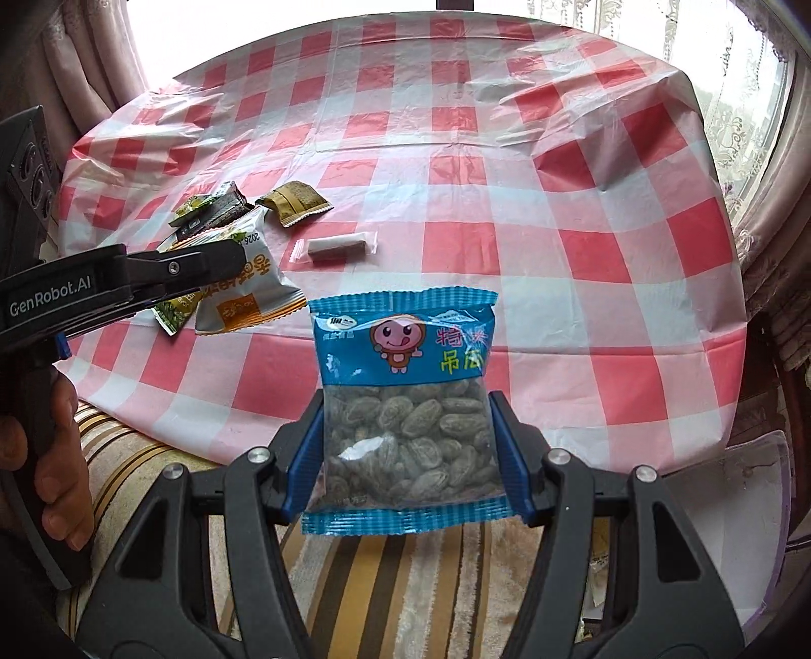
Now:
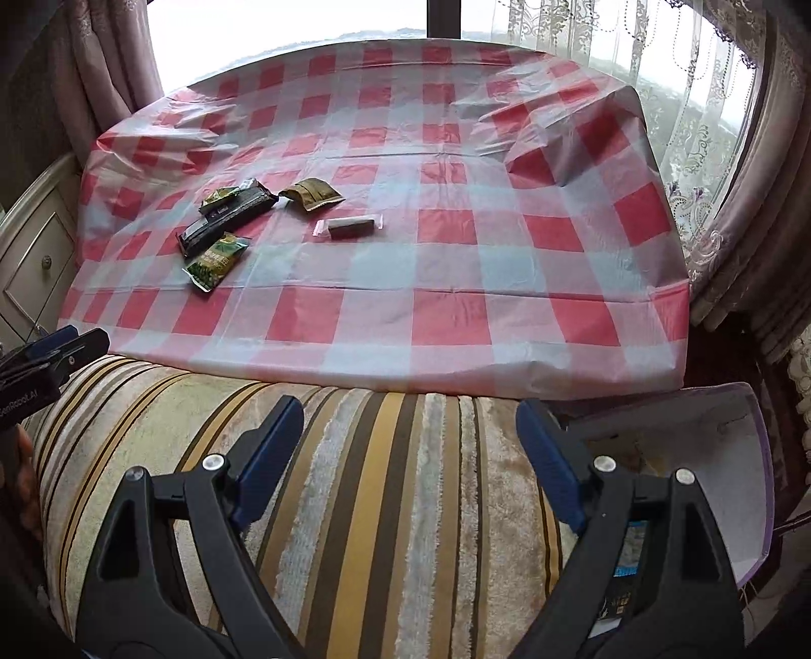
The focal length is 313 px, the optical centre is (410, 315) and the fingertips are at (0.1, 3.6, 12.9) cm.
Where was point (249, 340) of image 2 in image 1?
[215, 406]
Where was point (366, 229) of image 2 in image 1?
[356, 253]
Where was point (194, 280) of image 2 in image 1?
[160, 317]
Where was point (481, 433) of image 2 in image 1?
[486, 575]
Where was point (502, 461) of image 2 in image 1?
[504, 615]
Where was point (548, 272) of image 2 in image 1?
[590, 317]
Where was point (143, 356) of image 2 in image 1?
[112, 412]
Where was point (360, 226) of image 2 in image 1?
[347, 250]
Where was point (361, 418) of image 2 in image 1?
[340, 546]
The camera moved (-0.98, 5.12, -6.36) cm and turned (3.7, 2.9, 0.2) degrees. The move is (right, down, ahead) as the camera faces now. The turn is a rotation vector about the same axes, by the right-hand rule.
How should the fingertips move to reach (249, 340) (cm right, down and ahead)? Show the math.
In image 1: (215, 406)
Lens distortion: too large to triangulate
Depth ≈ 22.2 cm
Right of the camera ≈ -12.6 cm
Down from the camera ≈ 2.0 cm
From the fingertips = (right, down, depth) − fingertips = (-12.6, 2.0, 22.2) − (0.1, 3.6, 12.9) = (-12.7, -1.6, 9.3) cm
Is that point where the fingertips would close? no
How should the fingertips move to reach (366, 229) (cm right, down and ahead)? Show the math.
In image 1: (356, 253)
Lens distortion: small
Corrected for the turn = (356, 253) rotated by (-3.7, -2.9, -0.2) degrees = (340, 273)
Parallax in y = 273 − 229 = 44 px
Pixels from centre = 273 − 315 = -42 px
Depth = (focal length × move down − pixels from centre × move ahead) / parallax = (313 × 5.12 − (-42) × (-6.36)) / 44 = (1602.56 − 267.12) / 44 = 1335.44 / 44 = 30.4 cm
Right of the camera ≈ -4.4 cm
Down from the camera ≈ -8.7 cm
From the fingertips = (right, down, depth) − fingertips = (-4.4, -8.7, 30.4) − (0.1, 3.6, 12.9) = (-4.5, -12.3, 17.5) cm
Is that point where the fingertips would close? no
